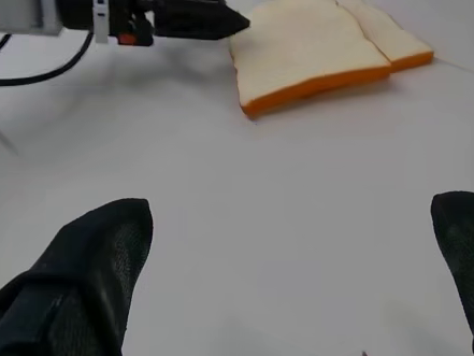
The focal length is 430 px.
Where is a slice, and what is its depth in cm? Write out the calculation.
Location: (303, 47)
Opposite edges: (236, 67), (361, 29)
Size in pixels = sqrt((361 - 236)^2 + (67 - 29)^2) = 131 px
True size ≈ 11.1 cm
Distance from the camera = focal length * true size / size in pixels = 430 * 11.1 / 131 = 36.4 cm
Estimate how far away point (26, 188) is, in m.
0.285
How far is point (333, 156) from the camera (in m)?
0.268
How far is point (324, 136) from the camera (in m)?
0.285
